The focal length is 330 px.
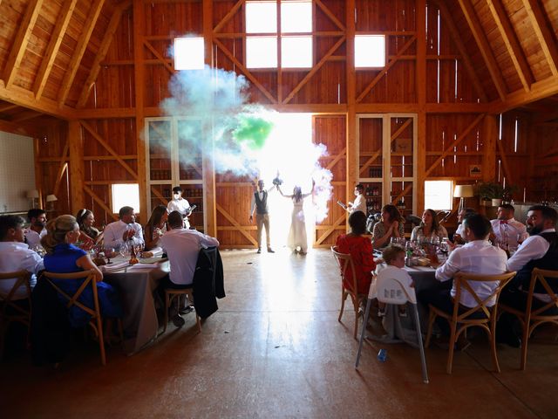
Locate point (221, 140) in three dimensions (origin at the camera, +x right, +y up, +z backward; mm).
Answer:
(-1604, 1923, -9344)

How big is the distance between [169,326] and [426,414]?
2876 millimetres

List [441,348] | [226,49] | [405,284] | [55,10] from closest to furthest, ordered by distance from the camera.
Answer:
[405,284]
[441,348]
[55,10]
[226,49]

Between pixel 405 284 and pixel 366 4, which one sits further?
pixel 366 4

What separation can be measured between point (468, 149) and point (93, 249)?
9613mm

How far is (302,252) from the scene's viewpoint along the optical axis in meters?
8.55

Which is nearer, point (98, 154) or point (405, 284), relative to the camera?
point (405, 284)

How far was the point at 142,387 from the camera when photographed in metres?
2.81

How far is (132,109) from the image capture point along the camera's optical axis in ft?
30.3

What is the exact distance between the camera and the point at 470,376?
9.47 ft

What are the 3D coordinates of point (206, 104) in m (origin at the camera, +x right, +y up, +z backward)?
(-1.99, 2.88, -9.10)

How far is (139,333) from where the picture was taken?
132 inches

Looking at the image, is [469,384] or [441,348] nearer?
[469,384]

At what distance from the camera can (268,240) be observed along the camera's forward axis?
29.0 ft

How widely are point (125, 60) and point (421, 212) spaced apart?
930cm

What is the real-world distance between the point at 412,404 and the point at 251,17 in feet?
31.7

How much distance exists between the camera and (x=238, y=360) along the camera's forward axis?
10.6 feet

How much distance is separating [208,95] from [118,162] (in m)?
3.32

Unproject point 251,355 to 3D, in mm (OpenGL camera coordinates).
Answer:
(-273, -1452, -3307)

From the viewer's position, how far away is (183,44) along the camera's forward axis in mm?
9258

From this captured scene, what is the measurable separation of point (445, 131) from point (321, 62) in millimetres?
4045

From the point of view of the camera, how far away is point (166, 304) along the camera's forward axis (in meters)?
3.77

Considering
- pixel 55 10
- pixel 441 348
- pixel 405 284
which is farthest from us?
pixel 55 10
